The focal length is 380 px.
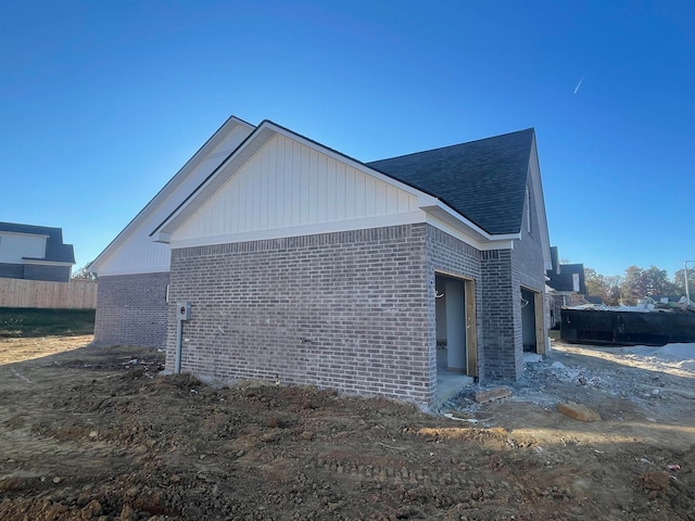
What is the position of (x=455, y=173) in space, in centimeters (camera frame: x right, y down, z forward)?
(355, -287, 1240)

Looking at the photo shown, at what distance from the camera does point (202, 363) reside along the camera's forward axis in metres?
8.98

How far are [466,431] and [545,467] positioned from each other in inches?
49.4

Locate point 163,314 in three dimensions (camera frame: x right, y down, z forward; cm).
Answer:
(-784, 229, 1606)

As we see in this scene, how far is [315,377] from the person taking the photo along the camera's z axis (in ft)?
24.2

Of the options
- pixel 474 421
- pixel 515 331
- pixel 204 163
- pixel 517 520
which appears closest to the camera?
pixel 517 520

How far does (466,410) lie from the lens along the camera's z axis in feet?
21.9

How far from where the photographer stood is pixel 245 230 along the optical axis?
28.5 feet

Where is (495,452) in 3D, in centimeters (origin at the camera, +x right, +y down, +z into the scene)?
(185, 239, 471)

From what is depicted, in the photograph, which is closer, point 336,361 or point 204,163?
point 336,361

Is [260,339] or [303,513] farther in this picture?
[260,339]

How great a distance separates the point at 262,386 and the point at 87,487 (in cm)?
434

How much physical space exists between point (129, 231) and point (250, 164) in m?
11.6

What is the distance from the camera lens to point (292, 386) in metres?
7.54

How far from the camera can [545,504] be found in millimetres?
3434

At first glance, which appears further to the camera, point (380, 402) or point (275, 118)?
point (275, 118)

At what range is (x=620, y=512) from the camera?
10.9 ft

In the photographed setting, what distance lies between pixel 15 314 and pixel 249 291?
23.7 meters

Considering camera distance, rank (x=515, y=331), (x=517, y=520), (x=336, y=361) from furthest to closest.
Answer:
(x=515, y=331) → (x=336, y=361) → (x=517, y=520)

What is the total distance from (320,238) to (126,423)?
4.48m

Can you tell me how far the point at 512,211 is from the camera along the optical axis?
31.3 feet

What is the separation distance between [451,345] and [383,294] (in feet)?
12.1

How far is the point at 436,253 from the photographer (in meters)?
7.04
